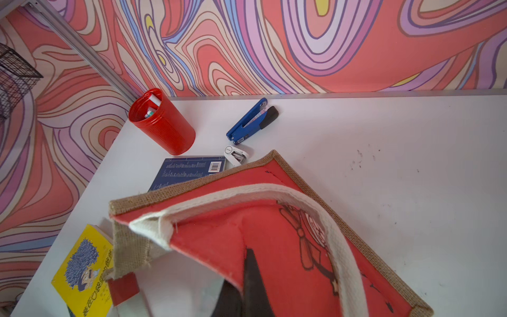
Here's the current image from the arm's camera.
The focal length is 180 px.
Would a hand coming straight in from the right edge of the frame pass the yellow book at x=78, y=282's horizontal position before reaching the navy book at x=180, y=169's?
no

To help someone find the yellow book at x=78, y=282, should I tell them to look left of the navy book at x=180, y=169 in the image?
yes

